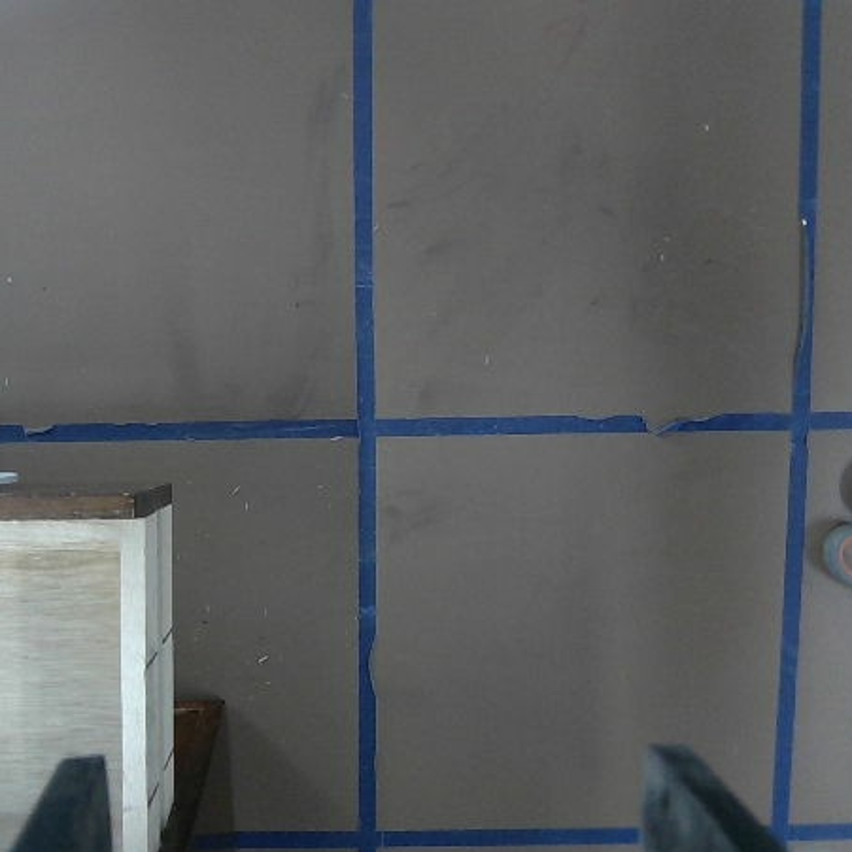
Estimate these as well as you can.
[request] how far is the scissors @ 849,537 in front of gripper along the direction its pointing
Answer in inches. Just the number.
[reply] 12.8
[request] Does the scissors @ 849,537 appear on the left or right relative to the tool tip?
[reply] right
